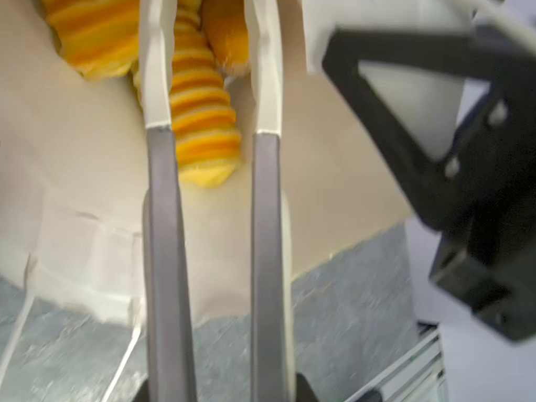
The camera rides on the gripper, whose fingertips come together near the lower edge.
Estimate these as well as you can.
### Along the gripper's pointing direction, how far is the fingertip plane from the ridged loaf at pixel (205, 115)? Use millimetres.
180 millimetres from the fingertips.

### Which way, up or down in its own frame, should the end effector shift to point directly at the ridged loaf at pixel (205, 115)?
Shift up.

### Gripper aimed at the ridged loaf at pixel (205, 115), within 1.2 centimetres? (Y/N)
N.

